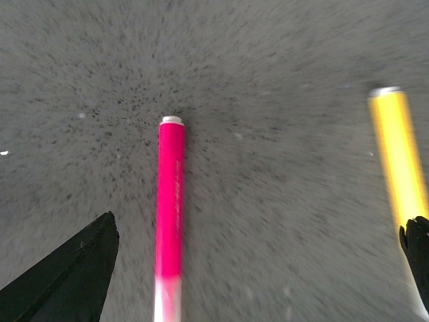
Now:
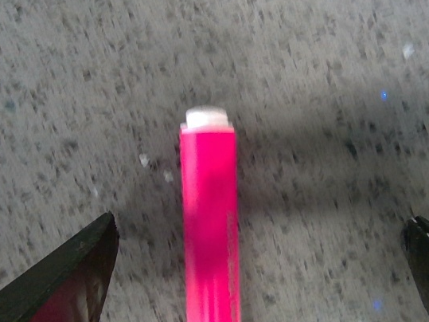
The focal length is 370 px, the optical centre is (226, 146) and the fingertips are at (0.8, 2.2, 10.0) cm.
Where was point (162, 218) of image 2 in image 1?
[149, 167]
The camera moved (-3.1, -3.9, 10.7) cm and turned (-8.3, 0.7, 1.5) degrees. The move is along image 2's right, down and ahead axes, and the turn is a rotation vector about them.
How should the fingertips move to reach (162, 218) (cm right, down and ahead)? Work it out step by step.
Match in image 1: (149, 167)
Lens distortion: small
Without the rotation = (149, 167) rotated by (8.3, -0.7, -1.5) degrees = (144, 115)
Shift in y = 115 - 218 = -103 px
Pixels from centre = 115 - 146 = -31 px
Depth = (focal length * move down - pixels from centre * move ahead) / shift = (370 * (-3.9) - (-31) * 10.7) / (-103) = (-1443 - (-331.7)) / (-103) = -1111.3 / (-103) = 10.8 cm
Right of the camera = (x - centre x) * depth / focal length = (162 - 226) * 10.8 / 370 = -1.9 cm
Down from the camera = (y - centre y) * depth / focal length = (218 - 146) * 10.8 / 370 = 2.1 cm
From the fingertips = (right, down, depth) - fingertips = (-1.9, 2.1, 10.8) - (0.8, 2.2, 10.0) = (-2.7, -0.1, 0.8) cm
Between the fingers? maybe
